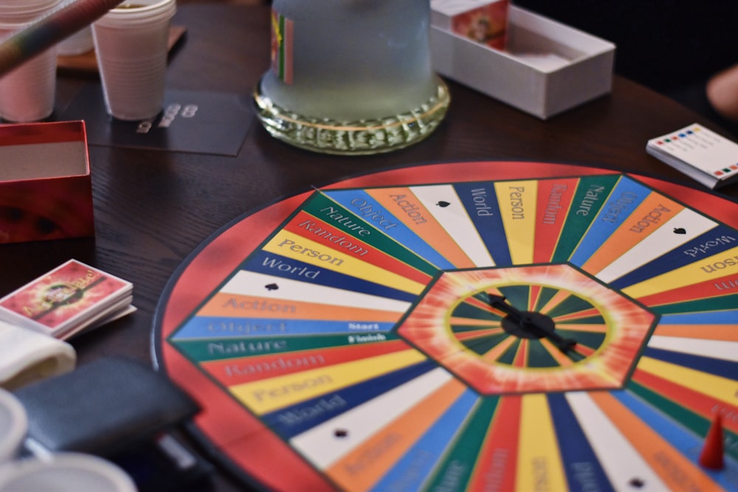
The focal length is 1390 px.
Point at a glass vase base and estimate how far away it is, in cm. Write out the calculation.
Pixel: (353, 130)
Opposite edges: (266, 127), (441, 120)
Size in the image = √((441 - 266)² + (127 - 120)²) = 175 px
True size ≈ 14.4 cm
Depth = focal length · true size / size in the image = 1390 · 14.4 / 175 = 114.4 cm
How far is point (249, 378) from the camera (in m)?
0.890
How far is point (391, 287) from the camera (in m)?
0.972
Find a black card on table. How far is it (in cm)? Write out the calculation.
Pixel: (170, 124)
Opposite edges: (57, 118), (252, 124)
Size in the image = √((252 - 57)² + (124 - 118)²) = 195 px
True size ≈ 16.5 cm
Depth = focal length · true size / size in the image = 1390 · 16.5 / 195 = 117.6 cm
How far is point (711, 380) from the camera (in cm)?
90.2
